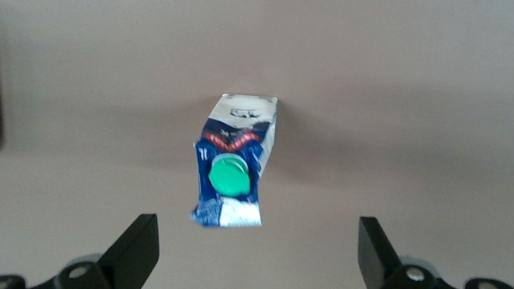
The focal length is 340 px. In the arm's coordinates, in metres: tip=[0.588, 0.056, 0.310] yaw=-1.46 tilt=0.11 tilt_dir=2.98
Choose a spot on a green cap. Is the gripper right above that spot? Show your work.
Green cap: pixel (227, 174)
Going straight down, the gripper lands at: (280, 94)
Offset right in the picture ≈ -0.039 m
Offset up in the picture ≈ -0.029 m
Picture right, in the arm's axes = (cos(yaw), sin(yaw)) = (cos(-1.46), sin(-1.46)) = (0.111, -0.994)
Picture up, in the arm's axes = (-sin(yaw), cos(yaw)) = (0.994, 0.111)
Move = offset right × picture right + offset up × picture up = -0.039 × (0.111, -0.994) + (-0.029) × (0.994, 0.111) = (-0.033, 0.036) m
Goal = tip + move = (0.588, 0.056) + (-0.033, 0.036) = (0.555, 0.092) m
Distance to move = √((-0.033)² + 0.036²) = 0.049 m
Lined up (within 0.02 m)? 0.049 ≥ 0.02, so no
